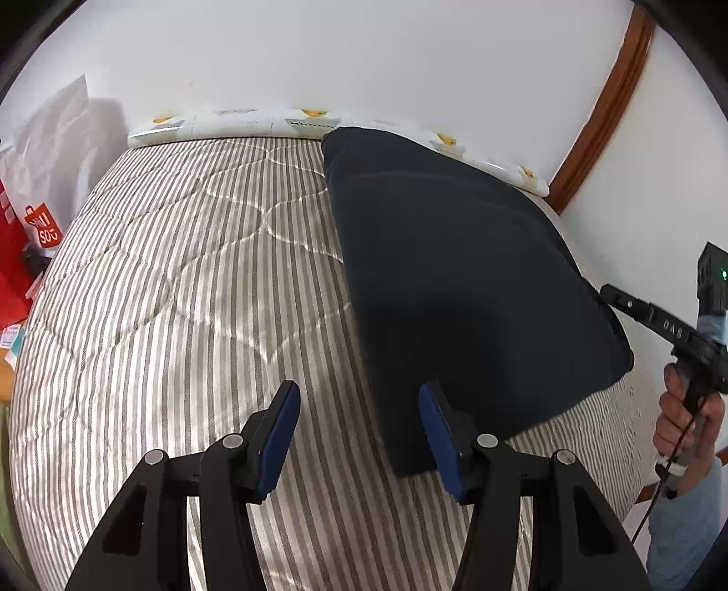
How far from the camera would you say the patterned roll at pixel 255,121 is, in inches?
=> 12.5 in
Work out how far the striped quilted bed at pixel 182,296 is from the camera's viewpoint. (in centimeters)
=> 17.8 cm
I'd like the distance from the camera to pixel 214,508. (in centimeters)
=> 4.7 cm
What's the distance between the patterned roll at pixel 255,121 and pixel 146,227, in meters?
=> 0.236 m
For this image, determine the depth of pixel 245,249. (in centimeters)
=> 21.5 cm
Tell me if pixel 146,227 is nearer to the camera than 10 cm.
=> no
